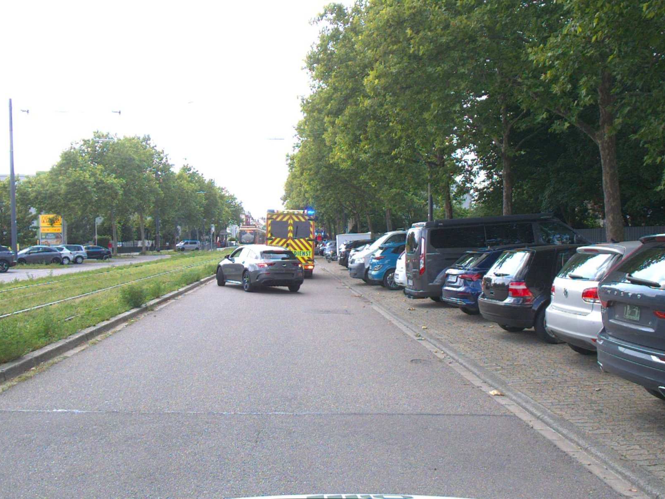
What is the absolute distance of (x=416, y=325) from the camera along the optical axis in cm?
1301

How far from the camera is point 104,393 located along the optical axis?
687 centimetres

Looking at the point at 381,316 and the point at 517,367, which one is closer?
the point at 517,367

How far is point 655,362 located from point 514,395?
1.95 meters

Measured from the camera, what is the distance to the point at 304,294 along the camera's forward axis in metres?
21.0

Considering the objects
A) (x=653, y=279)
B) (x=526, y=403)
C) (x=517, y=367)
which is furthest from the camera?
(x=517, y=367)

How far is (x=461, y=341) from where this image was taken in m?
10.7

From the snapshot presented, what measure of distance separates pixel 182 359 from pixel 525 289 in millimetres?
5172

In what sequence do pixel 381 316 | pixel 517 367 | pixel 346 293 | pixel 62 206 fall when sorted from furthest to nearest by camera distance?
1. pixel 62 206
2. pixel 346 293
3. pixel 381 316
4. pixel 517 367

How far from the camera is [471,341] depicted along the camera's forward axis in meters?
10.6

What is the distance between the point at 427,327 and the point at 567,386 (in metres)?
5.27

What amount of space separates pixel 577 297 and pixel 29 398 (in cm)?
626

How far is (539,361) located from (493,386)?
57.7 inches

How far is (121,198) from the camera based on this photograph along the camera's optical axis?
7107 cm

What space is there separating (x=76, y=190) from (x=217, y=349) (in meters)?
49.3

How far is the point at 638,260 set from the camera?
19.6 feet

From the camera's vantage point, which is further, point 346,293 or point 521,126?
point 521,126

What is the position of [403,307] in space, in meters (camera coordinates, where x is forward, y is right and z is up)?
(16.55, 1.74, -1.37)

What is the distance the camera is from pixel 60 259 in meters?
50.7

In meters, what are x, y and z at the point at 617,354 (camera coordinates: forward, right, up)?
(5.93, 2.50, -0.87)

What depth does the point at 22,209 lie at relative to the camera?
55.0m

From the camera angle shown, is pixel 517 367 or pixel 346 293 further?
pixel 346 293

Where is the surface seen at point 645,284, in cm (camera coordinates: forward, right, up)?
(556, 258, -27)
